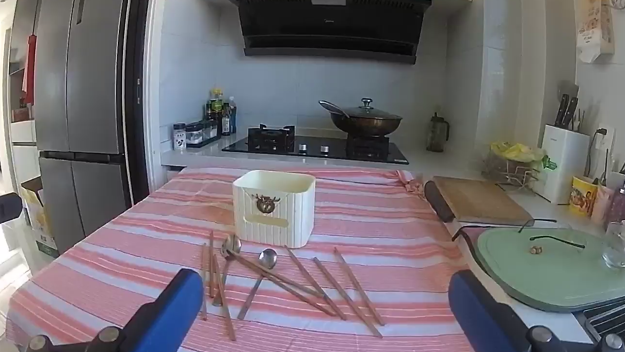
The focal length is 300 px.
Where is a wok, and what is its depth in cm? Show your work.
Position in the image: (363, 121)
Endpoints: (331, 117), (401, 117)
Size in the image = 401 - 331 = 70 px
Actual size ≈ 30.2 cm
Depth = focal length * actual size / size in the image = 300 * 30.2 / 70 = 129.4 cm
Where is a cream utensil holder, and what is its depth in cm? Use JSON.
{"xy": [271, 204], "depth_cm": 59.2}
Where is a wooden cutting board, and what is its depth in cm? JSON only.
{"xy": [473, 202], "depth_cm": 70.5}
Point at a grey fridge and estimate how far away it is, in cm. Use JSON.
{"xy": [77, 83], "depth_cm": 99.2}
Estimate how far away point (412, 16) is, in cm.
120.5
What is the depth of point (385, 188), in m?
1.012
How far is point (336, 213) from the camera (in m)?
0.793
